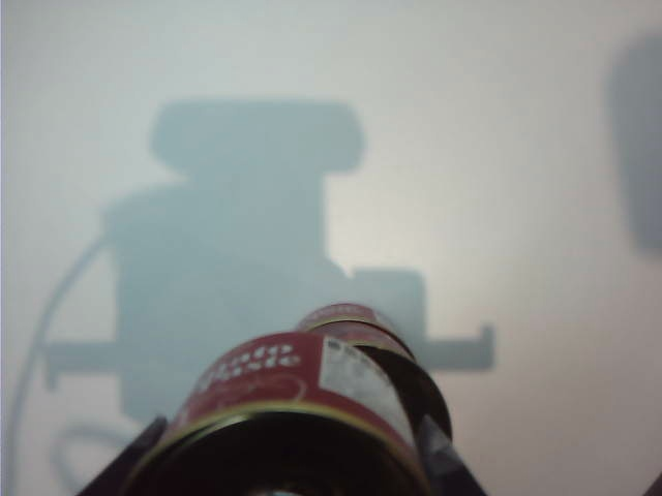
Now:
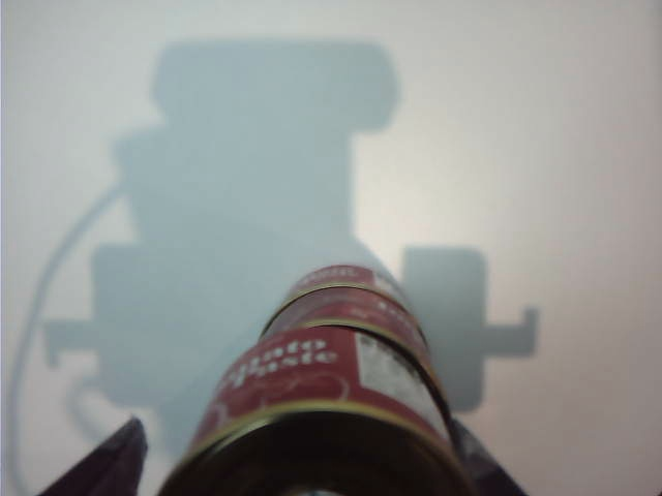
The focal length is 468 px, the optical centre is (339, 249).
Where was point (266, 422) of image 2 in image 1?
moved
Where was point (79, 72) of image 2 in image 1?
[110, 131]
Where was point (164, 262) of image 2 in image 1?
[177, 291]
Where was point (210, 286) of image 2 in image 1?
[216, 312]
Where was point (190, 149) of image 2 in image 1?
[203, 195]
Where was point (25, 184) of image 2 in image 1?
[56, 224]
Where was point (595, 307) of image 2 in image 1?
[541, 326]
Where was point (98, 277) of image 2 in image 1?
[117, 304]
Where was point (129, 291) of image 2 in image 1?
[145, 317]
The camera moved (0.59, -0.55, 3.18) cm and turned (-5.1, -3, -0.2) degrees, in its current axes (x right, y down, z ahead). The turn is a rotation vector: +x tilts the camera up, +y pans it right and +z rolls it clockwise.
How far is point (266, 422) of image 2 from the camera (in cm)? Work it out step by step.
In image 1: it moved, so can't triangulate
Depth ≈ 7.1 cm
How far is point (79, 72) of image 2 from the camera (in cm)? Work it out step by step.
In image 1: (110, 131)
Lens distortion: small
Without the rotation = (110, 131) rotated by (5.1, 3, 0.2) degrees = (135, 88)
Disparity in x = 135 - 79 = 56 px
Pixels from centre = 135 - 339 = -204 px
Depth = (focal length · move right - pixels from centre · move ahead) / disparity = (468 · 0.59 - (-204) · 3.18) / 56 = (276.12 - (-648.72)) / 56 = 924.84 / 56 = 16.5 cm
